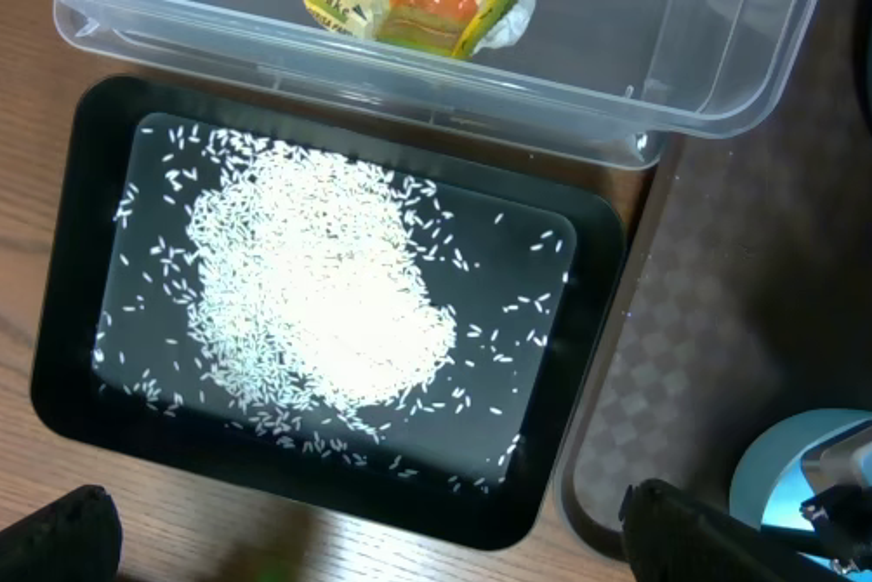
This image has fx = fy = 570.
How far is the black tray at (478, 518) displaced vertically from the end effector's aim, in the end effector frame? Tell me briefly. Estimate: 16.8 cm down.
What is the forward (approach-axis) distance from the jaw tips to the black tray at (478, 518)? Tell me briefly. Looks like 16.0 cm.
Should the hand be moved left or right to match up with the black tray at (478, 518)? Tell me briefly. Right!
